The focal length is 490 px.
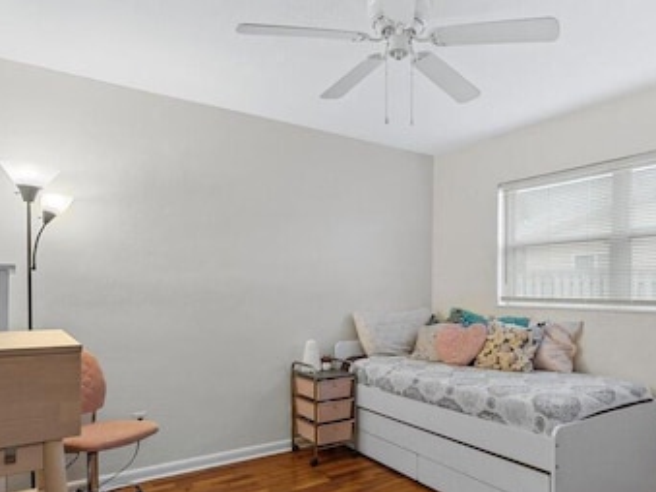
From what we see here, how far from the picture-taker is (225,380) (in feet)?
11.3

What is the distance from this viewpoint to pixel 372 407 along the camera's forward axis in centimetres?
331

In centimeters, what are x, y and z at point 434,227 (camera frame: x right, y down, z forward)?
(100, -16, 441)

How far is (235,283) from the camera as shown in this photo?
140 inches

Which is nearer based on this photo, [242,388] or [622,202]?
[622,202]

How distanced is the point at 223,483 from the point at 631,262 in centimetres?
286

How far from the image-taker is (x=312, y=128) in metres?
3.88

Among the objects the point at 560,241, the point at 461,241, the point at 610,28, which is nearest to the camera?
the point at 610,28

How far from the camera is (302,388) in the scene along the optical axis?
3474 mm

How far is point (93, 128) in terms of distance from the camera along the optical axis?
10.6 ft

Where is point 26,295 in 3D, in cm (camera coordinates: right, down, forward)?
(-158, 29, 300)

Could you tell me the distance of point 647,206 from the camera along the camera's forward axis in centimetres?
273

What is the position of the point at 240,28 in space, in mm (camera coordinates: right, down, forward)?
(-294, -796, 1986)

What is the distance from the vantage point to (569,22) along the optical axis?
212 cm

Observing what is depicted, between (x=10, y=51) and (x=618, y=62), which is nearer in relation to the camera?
(x=618, y=62)

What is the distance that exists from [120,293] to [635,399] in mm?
3040

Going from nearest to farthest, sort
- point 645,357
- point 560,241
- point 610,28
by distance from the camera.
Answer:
point 610,28, point 645,357, point 560,241

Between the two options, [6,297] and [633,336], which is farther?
[633,336]

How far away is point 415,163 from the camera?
14.3 ft

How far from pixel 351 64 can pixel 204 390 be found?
2.22m

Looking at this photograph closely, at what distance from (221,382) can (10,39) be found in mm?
2159

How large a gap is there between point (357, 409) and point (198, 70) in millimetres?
2366

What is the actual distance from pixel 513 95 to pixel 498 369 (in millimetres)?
1730
